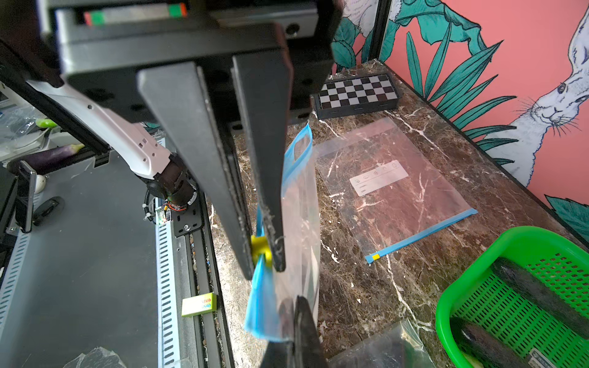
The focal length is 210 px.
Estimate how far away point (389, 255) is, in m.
0.433
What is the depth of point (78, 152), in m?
0.682
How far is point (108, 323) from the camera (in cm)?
42.4
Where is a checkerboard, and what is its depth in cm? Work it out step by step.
Pixel: (373, 88)
Endpoints: (319, 97), (392, 86)
Size in the image = sqrt((392 - 319)^2 + (97 - 86)^2) = 74 px
Physical size: about 22.4 cm
Depth = focal length * physical size / size in the image = 210 * 22.4 / 74 = 63.6 cm
